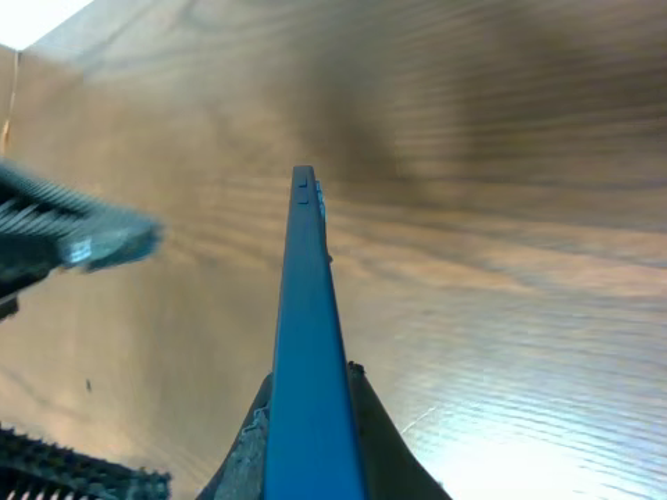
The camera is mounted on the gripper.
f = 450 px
Q1. Need depth of the surface at (523,422) from the camera.
a. 34.7 in b. 8.9 in c. 22.0 in d. 14.0 in
A1. b

Q2. I'd like to know the distance between the surface at (68,114) and the surface at (438,136).
a. 46.2 in b. 10.5 in c. 22.0 in d. 5.0 in
A2. c

Q3. Between the surface at (438,136) and the surface at (342,100), which is nearer the lens?
a. the surface at (438,136) b. the surface at (342,100)
A3. a

Q4. Measure the straight-line distance from the surface at (523,422) to the surface at (189,31).
a. 17.3 in b. 11.4 in c. 7.5 in d. 26.3 in
A4. a

Q5. The surface at (68,114) is how far from the camera?
a. 65.3 in b. 23.7 in c. 46.6 in d. 33.2 in
A5. b

Q6. The surface at (211,52) — depth?
a. 10.2 in b. 16.3 in
A6. b

Q7. depth from camera for the surface at (320,60)
a. 13.0 in b. 22.0 in
A7. a

Q8. The surface at (189,31): more than 40 in from the lens or not?
a. No b. Yes
A8. a

